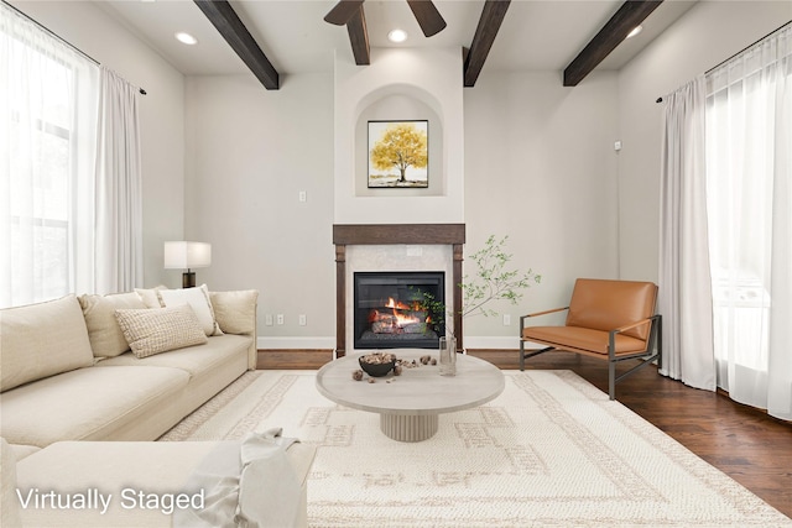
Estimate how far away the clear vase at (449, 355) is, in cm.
227.7
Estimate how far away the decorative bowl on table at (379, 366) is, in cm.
219.7
